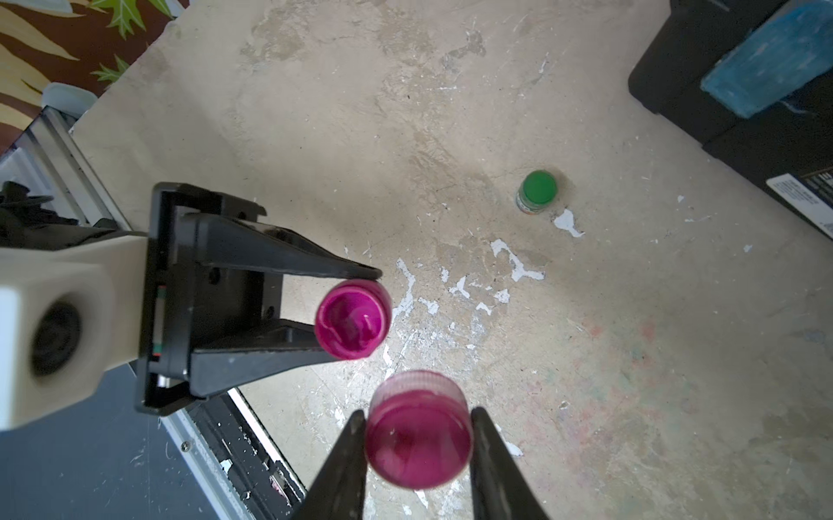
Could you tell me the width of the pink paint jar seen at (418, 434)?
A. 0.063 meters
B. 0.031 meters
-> B. 0.031 meters
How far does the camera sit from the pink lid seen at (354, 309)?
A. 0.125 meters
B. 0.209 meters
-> A. 0.125 meters
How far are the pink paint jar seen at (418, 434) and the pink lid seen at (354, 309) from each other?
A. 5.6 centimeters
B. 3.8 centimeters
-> A. 5.6 centimeters
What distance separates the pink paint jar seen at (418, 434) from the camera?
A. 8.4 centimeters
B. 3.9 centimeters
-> A. 8.4 centimeters
